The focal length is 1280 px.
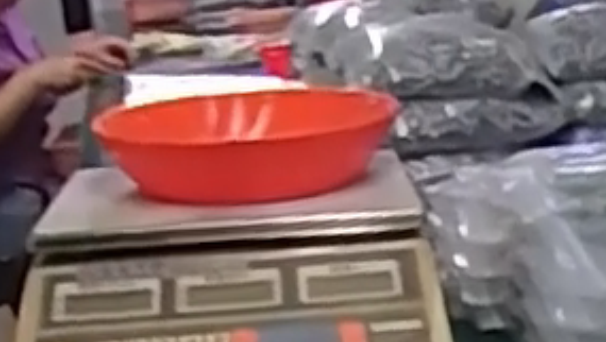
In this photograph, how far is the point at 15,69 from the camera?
212.0 cm

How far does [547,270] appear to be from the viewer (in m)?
0.75

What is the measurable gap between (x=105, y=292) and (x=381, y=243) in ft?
0.56

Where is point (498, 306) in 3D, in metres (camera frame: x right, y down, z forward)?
(0.128, 0.089, 0.833)

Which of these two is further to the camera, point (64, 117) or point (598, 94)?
point (64, 117)

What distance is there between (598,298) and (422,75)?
0.40 metres

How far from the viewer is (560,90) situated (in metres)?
1.11

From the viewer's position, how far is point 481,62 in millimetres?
1086

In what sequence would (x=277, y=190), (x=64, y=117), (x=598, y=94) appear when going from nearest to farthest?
(x=277, y=190) < (x=598, y=94) < (x=64, y=117)

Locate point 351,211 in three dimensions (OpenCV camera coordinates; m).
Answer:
(0.031, 0.026, 0.823)

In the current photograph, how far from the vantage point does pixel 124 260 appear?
2.570ft

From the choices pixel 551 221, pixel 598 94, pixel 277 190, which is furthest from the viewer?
pixel 598 94

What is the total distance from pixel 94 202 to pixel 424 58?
0.33m

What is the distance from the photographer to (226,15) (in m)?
2.71

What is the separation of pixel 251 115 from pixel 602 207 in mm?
248

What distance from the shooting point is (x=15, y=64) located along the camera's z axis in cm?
212.4

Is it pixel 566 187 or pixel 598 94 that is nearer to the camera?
pixel 566 187

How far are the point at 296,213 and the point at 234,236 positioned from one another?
44mm

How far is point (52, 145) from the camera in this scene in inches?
88.63

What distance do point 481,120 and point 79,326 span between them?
48.3cm

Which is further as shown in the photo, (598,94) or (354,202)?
(598,94)

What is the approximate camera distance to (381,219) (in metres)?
0.81

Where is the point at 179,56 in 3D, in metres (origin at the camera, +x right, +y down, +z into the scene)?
(-0.244, -0.228, 2.575)
